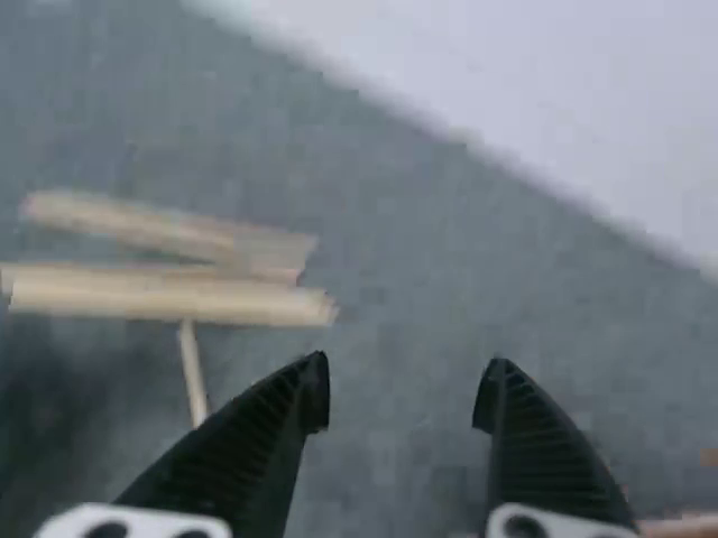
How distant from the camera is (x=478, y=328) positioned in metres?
0.364

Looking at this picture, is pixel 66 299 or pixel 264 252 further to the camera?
pixel 264 252

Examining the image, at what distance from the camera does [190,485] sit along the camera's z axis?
0.080 m

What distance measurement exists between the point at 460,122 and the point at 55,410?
0.385m

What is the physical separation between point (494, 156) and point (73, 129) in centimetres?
35.2

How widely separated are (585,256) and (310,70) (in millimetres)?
305

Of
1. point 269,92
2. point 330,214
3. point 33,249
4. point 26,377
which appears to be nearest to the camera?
point 26,377

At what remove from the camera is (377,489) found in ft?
0.958

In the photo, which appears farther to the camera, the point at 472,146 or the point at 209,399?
the point at 472,146

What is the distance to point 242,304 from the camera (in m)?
0.335

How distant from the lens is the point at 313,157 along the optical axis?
424 millimetres

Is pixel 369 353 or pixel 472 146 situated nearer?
pixel 369 353

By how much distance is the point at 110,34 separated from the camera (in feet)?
1.509

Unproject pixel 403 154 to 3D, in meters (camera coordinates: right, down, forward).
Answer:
(0.029, -0.103, 0.448)

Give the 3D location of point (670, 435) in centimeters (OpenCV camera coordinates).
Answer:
(20.6, 11.4, 34.9)

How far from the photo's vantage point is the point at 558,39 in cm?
38.3

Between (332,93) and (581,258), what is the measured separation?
26.7 centimetres

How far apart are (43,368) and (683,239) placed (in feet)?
1.600

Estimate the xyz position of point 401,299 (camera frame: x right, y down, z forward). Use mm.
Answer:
(22, 22, 364)

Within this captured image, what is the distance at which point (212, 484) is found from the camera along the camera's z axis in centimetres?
8.2

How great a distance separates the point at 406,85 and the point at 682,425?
1.168 ft

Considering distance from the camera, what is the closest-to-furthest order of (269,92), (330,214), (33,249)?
(33,249), (330,214), (269,92)

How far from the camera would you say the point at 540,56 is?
39.8 cm
